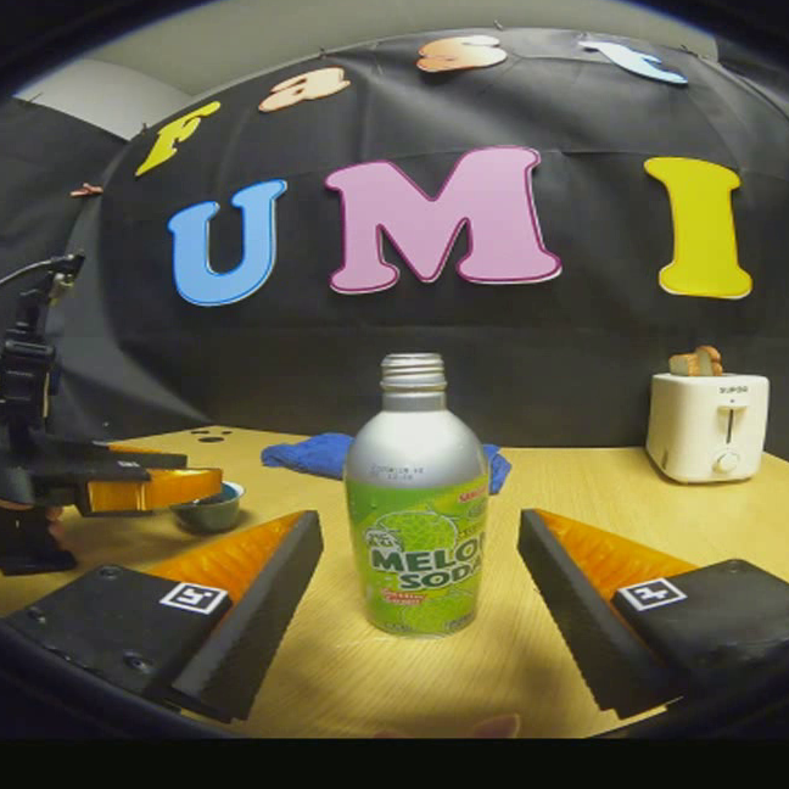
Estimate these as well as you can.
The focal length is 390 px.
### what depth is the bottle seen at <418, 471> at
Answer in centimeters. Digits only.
14.3

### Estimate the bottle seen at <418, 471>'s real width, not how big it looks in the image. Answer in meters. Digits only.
0.059

